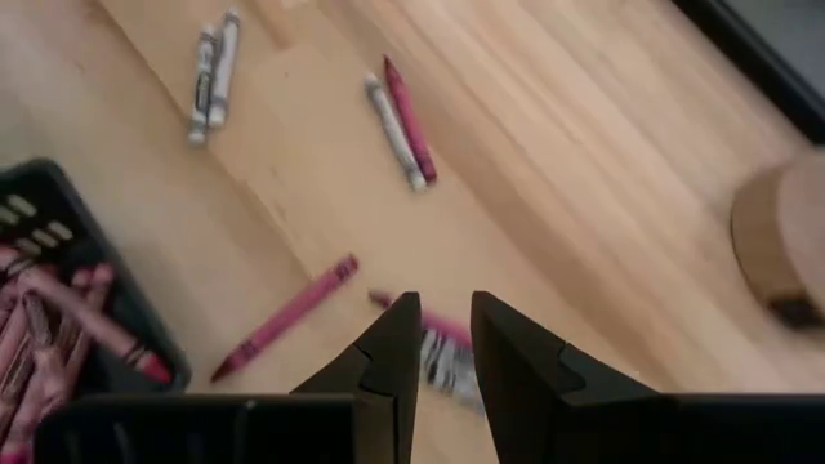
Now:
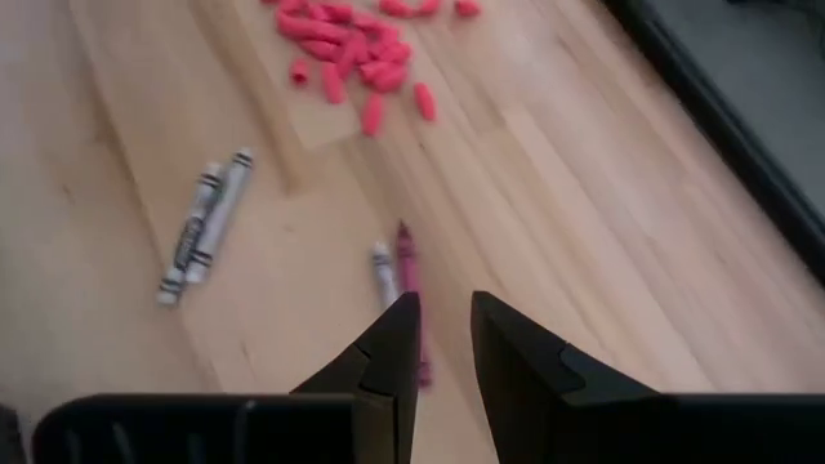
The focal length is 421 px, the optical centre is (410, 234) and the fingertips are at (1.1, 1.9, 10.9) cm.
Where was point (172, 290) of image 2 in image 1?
[200, 130]
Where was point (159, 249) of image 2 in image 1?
[174, 101]
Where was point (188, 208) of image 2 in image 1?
[197, 65]
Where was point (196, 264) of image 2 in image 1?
[216, 107]
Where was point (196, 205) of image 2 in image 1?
[203, 62]
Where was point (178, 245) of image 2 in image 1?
[196, 92]
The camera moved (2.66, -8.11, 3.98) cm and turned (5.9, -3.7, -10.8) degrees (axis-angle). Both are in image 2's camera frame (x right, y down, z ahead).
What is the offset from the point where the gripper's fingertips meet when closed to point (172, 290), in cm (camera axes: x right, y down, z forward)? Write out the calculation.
In image 1: (200, 130)
Lens distortion: small
Without the rotation = (200, 130) rotated by (-5.9, 3.7, 10.8) degrees = (255, 144)
Disparity in y = 144 - 290 = -146 px
Pixels from centre = 144 - 234 = -90 px
Depth = (focal length × move down - pixels from centre × move ahead) / disparity = (421 × (-8.11) - (-90) × 3.98) / (-146) = (-3414.31 - (-358.2)) / (-146) = -3056.11 / (-146) = 20.9 cm
Right of the camera ≈ -12.0 cm
Down from the camera ≈ 2.8 cm
Offset = (right, down, depth) - fingertips = (-12.0, 2.8, 20.9) - (1.1, 1.9, 10.9) = (-13.1, 0.9, 10.0) cm
Between the fingers? no
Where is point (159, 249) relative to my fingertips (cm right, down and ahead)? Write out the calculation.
In image 1: (174, 101)
Lens distortion: small
Without the rotation = (174, 101) rotated by (-5.9, 3.7, 10.8) degrees = (238, 114)
Disparity in y = 114 - 249 = -135 px
Pixels from centre = 114 - 234 = -120 px
Depth = (focal length × move down - pixels from centre × move ahead) / disparity = (421 × (-8.11) - (-120) × 3.98) / (-135) = (-3414.31 - (-477.6)) / (-135) = -2936.71 / (-135) = 21.8 cm
Right of the camera ≈ -13.2 cm
Down from the camera ≈ 0.8 cm
Offset = (right, down, depth) - fingertips = (-13.2, 0.8, 21.8) - (1.1, 1.9, 10.9) = (-14.3, -1.1, 10.9) cm
Between the fingers? no
